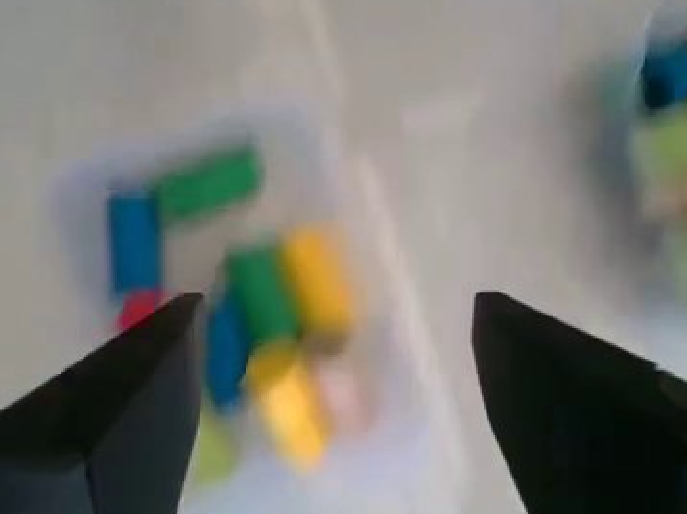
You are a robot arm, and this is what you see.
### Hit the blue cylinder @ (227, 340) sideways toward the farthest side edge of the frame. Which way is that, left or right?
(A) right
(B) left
A

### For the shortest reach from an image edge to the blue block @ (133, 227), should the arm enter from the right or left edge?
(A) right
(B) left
B

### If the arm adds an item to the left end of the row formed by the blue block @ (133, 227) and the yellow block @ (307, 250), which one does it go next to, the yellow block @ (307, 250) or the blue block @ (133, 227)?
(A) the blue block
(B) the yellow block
A

